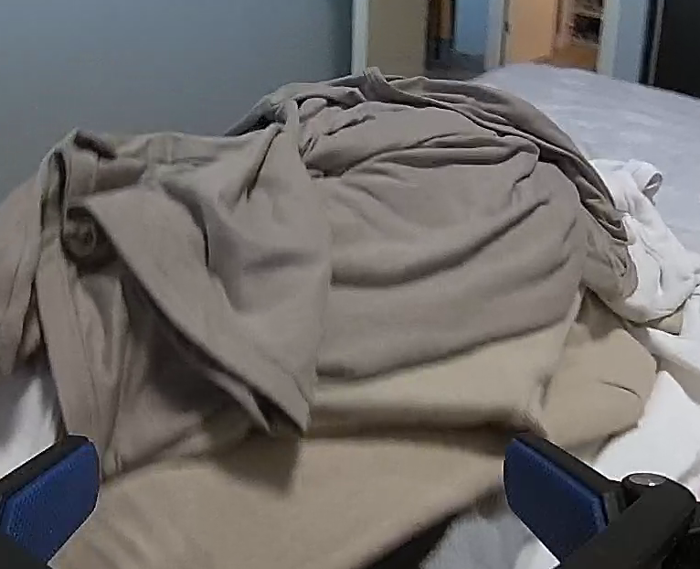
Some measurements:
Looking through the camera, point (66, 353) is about 0.235m away.
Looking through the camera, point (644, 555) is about 0.077m away.
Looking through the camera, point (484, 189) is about 0.367m away.
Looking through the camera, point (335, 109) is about 0.406m away.
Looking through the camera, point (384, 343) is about 0.276m away.
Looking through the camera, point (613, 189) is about 0.588m away.
